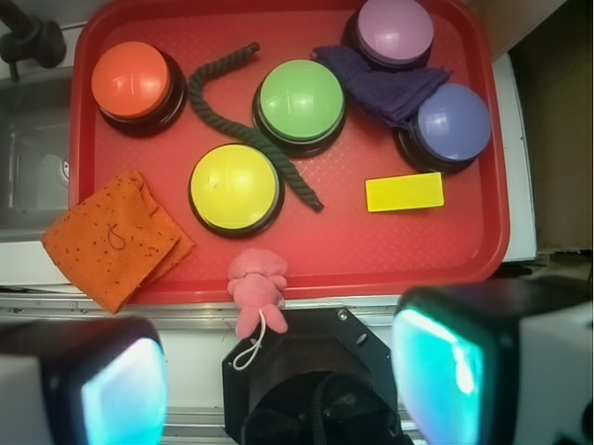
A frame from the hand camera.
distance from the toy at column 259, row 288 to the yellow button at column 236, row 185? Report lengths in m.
0.087 meters
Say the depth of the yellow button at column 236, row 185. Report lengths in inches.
10.1 inches
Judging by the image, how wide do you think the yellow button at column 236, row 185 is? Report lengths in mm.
80 millimeters
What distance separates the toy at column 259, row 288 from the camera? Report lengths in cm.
24.1 centimeters
